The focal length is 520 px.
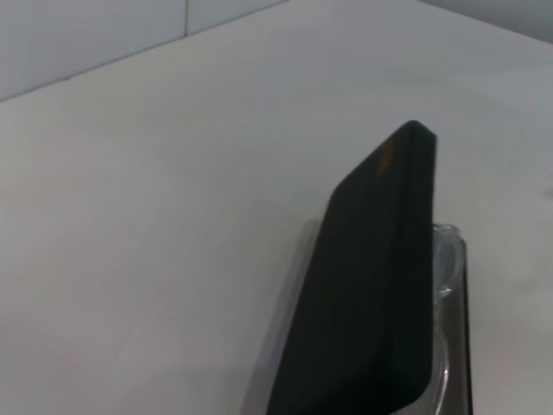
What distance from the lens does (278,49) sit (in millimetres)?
522

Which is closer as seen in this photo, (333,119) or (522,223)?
(522,223)

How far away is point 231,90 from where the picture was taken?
43.8 cm

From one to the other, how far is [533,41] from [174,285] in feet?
2.051

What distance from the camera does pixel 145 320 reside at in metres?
0.245

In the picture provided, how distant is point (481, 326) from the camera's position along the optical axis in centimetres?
27.5

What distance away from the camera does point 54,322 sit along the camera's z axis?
23.6cm

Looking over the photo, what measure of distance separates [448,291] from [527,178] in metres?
0.169

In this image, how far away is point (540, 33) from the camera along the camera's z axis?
0.725 m

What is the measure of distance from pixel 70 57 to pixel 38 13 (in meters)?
0.044

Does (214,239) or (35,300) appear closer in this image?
(35,300)

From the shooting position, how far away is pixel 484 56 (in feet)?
1.984

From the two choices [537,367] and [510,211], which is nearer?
[537,367]

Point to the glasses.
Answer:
(445, 260)

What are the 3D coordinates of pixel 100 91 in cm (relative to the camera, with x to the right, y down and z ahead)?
(-12.8, -9.0, 40.0)

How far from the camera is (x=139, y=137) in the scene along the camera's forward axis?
36.1 centimetres

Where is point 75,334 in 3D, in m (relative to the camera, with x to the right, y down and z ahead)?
(-0.086, 0.055, 0.234)

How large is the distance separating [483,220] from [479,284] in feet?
0.212
